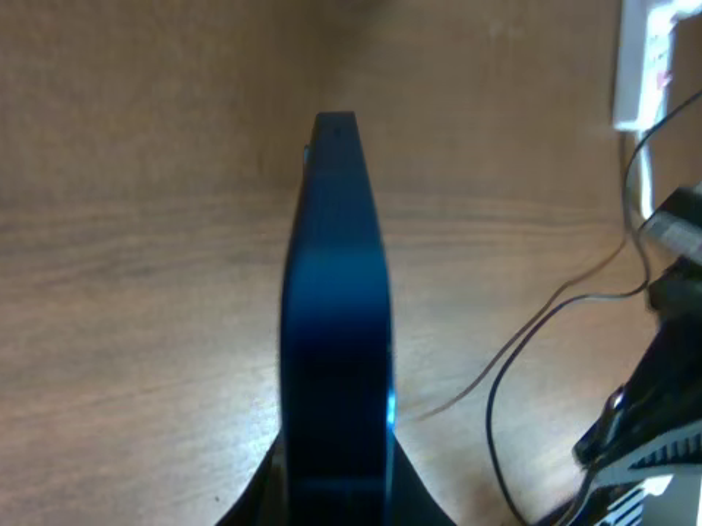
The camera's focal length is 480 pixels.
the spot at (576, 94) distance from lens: 0.43 meters
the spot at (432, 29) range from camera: 0.32 meters
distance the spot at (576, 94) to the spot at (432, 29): 0.19 meters
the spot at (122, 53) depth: 0.22 meters
